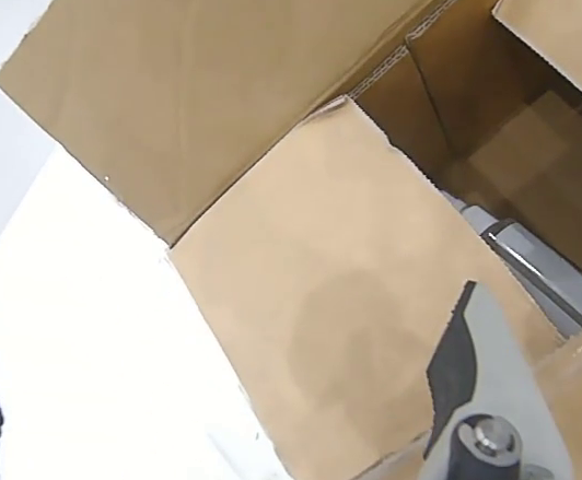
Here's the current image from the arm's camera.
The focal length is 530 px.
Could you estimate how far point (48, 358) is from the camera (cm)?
50.3
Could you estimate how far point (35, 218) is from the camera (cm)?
54.8
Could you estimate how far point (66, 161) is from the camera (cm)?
54.6
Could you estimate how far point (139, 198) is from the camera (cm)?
26.7
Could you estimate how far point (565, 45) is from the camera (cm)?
23.4
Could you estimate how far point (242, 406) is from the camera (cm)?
41.5
